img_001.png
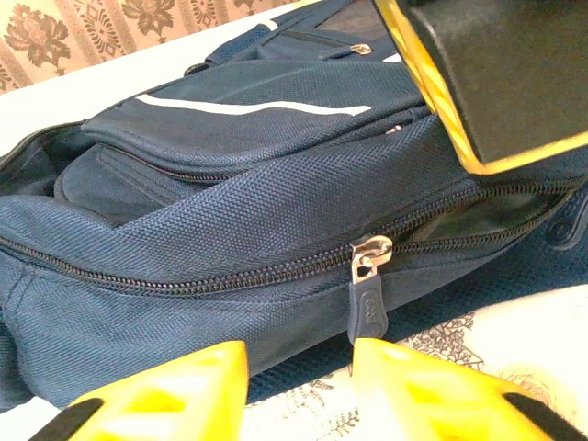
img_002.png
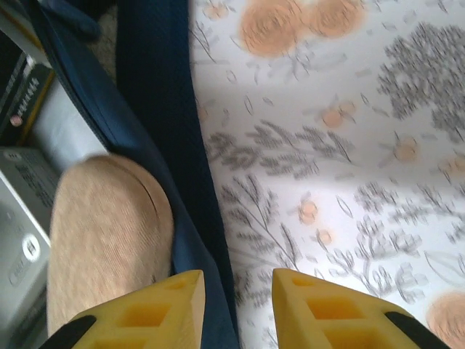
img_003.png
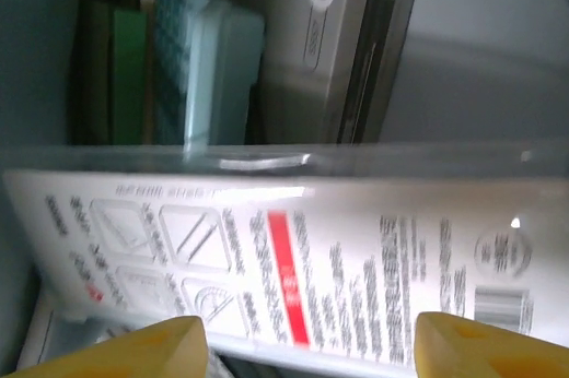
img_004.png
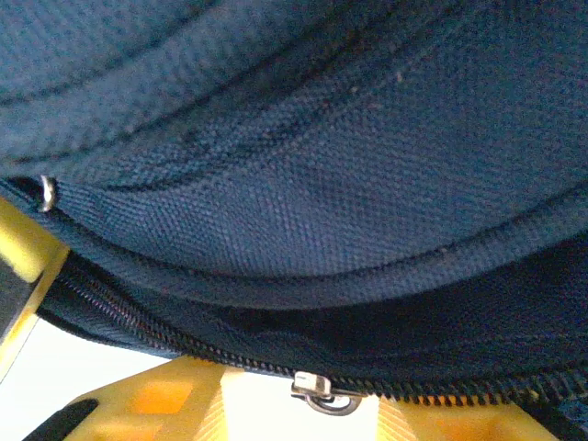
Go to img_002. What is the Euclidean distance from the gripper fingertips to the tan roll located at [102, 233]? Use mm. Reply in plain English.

Approximately 64 mm.

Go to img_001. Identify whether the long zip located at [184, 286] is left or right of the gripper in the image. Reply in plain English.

Looks like left.

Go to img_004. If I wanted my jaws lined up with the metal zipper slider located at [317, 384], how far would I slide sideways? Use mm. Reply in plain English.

Roughly 3 mm right.

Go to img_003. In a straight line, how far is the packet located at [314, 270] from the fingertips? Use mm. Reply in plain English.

Looks like 38 mm.

